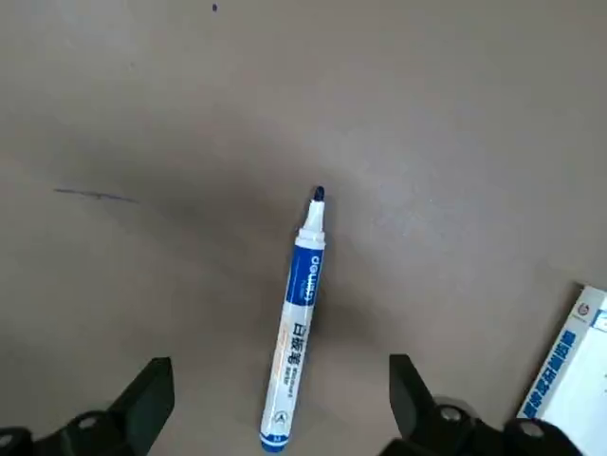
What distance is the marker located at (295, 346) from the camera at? 0.182m
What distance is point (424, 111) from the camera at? 0.182m
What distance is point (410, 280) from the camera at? 0.189m
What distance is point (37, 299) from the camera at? 0.197m
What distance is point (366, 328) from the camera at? 0.191m
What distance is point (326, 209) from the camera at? 0.187m
